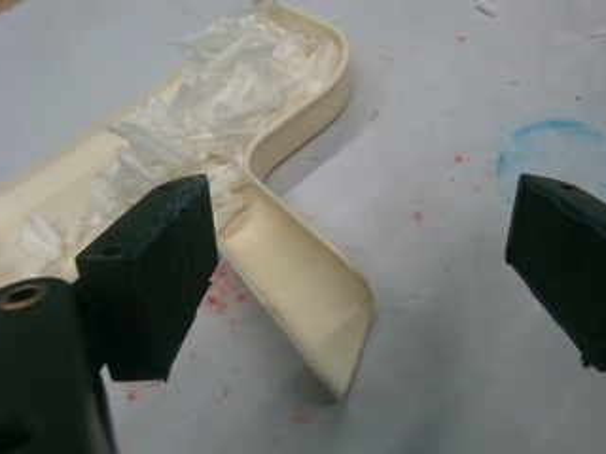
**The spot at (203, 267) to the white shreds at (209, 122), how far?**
7.9 cm

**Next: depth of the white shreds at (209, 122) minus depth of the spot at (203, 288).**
6.0 cm

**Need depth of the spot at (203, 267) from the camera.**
10.1 cm

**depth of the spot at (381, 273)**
13.5 cm

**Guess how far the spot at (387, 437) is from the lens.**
11.0 cm

